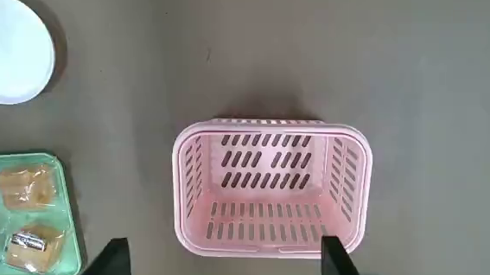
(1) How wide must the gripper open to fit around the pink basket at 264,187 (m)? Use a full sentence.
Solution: The width of the pink basket at 264,187 is 0.275 m.
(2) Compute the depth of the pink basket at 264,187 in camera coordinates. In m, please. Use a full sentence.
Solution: The pink basket at 264,187 appears at a camera distance of 0.630 m.
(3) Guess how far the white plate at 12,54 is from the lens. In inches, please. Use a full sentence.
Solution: From the viewpoint of this photo, the white plate at 12,54 is 22.8 in away.
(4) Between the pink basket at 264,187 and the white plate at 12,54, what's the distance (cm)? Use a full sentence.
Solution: Going straight from the pink basket at 264,187 to the white plate at 12,54 covers 50.5 cm.
